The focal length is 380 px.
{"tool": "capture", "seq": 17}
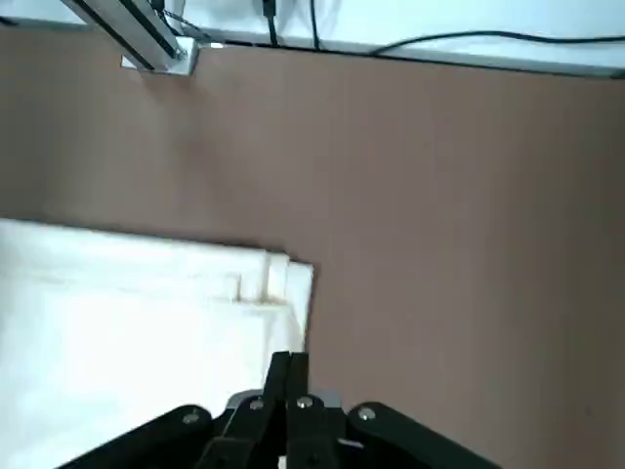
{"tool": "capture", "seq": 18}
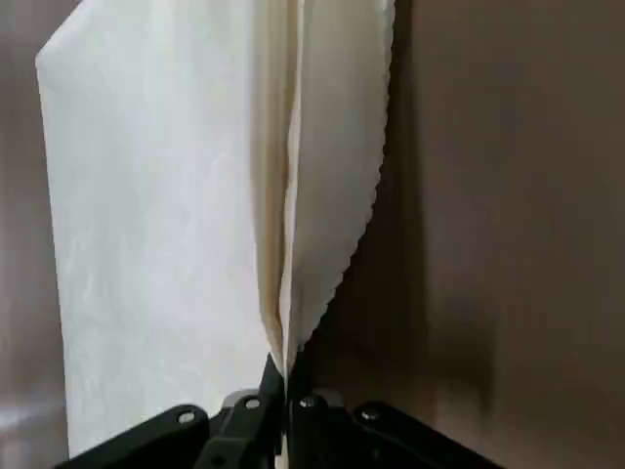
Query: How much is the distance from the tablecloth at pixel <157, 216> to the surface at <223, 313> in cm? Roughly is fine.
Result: Best guess: 8 cm.
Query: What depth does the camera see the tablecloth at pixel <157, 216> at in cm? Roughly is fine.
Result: That's 24 cm.
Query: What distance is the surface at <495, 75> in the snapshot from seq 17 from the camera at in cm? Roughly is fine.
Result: It's about 36 cm away.
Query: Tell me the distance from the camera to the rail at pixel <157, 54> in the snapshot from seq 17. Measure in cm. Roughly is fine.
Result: Depth: 37 cm.
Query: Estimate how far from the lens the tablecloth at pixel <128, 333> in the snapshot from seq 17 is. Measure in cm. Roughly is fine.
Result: Roughly 37 cm.
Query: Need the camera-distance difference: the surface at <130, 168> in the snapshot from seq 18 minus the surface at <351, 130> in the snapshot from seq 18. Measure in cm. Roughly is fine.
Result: Roughly 12 cm farther from the camera.
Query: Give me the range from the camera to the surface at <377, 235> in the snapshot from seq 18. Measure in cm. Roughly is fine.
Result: I'd estimate 14 cm.
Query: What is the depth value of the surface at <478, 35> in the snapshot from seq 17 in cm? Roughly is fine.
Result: Around 37 cm.
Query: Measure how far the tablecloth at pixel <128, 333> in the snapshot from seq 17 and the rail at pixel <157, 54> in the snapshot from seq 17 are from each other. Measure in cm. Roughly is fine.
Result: Around 28 cm, point to point.
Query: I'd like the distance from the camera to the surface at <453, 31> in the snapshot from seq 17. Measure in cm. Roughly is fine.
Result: Roughly 37 cm from the viewpoint.
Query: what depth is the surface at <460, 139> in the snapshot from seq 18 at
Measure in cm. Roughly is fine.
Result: Somewhere near 12 cm.
